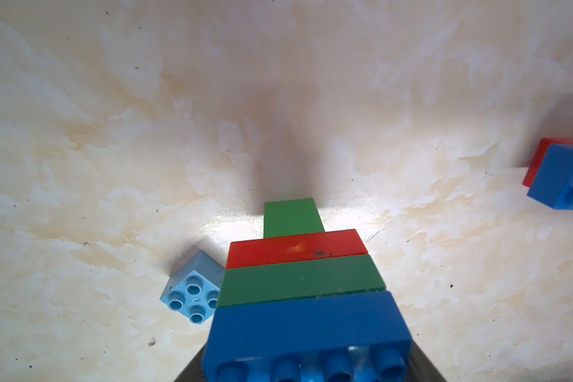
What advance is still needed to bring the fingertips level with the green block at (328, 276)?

Approximately 0.016 m.

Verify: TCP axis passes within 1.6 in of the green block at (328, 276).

Yep.

